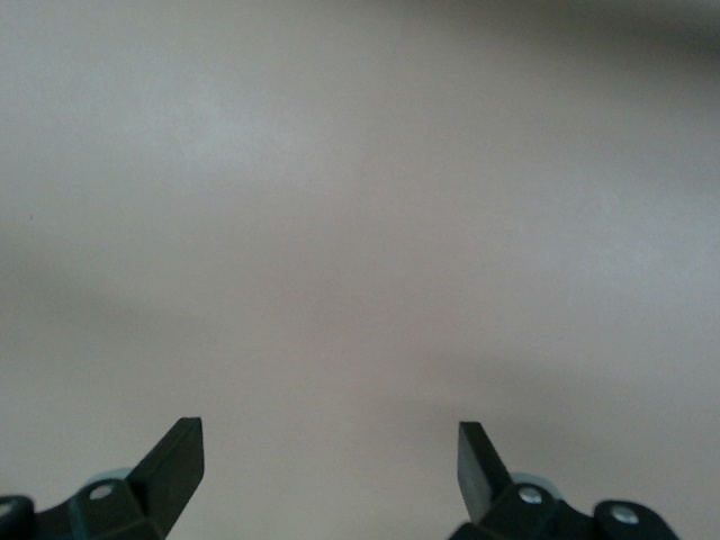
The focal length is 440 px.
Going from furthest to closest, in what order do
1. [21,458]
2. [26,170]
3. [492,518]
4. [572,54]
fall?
[21,458], [26,170], [572,54], [492,518]

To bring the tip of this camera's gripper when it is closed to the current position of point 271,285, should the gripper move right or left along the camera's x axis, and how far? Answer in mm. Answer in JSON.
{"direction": "left", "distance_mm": 99}

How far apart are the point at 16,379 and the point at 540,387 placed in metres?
0.658

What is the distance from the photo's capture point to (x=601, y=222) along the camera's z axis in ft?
1.668

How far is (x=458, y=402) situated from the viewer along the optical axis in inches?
21.02

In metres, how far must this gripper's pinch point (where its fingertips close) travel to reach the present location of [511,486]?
0.072

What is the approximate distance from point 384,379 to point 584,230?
29.8cm

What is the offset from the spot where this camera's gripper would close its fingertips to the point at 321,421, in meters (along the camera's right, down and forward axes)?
(-0.041, 0.127, 0.378)

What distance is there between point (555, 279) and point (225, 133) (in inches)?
16.82

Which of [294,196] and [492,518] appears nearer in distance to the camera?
[492,518]

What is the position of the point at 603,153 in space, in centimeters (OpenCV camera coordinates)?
(27.9, -13.7, 50.1)

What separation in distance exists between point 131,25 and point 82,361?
412 millimetres

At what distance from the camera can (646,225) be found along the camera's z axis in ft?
1.664

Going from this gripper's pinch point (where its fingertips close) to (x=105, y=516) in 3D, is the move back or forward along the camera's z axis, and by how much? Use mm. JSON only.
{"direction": "back", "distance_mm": 66}

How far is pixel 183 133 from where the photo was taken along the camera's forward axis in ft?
1.684

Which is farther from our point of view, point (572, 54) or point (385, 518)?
point (385, 518)

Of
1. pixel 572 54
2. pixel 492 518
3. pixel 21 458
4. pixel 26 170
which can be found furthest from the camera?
pixel 21 458

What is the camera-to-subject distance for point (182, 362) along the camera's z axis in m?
0.540

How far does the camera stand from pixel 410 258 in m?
0.519

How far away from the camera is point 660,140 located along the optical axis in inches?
19.58

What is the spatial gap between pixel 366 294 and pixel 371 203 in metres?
0.109

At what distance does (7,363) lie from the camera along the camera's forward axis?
0.547 metres

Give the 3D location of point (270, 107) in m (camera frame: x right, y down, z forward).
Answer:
(-0.108, -0.192, 0.507)

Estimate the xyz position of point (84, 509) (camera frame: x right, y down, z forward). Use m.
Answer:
(-0.065, 0.055, 0.100)

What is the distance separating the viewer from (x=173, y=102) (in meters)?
0.510

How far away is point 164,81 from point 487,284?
17.73 inches
